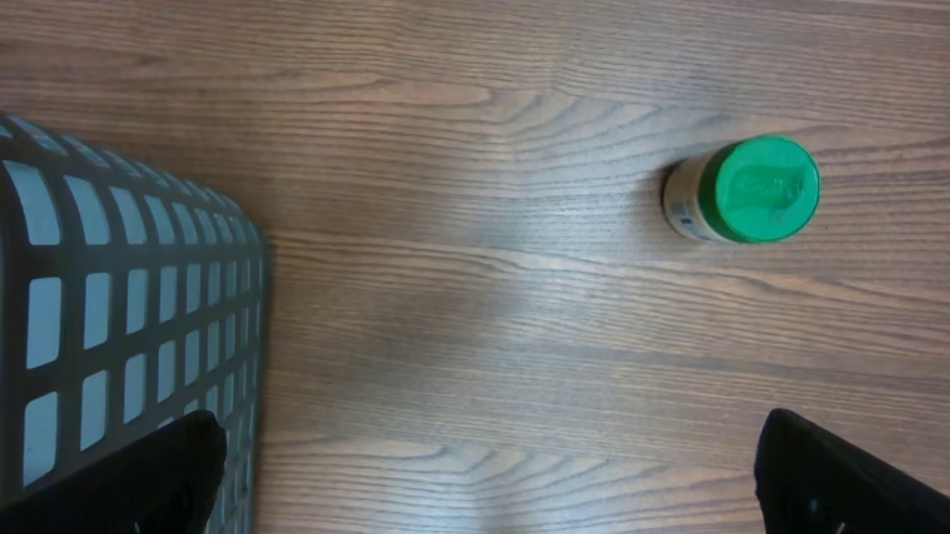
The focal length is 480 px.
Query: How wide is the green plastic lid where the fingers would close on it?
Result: 7.0 cm
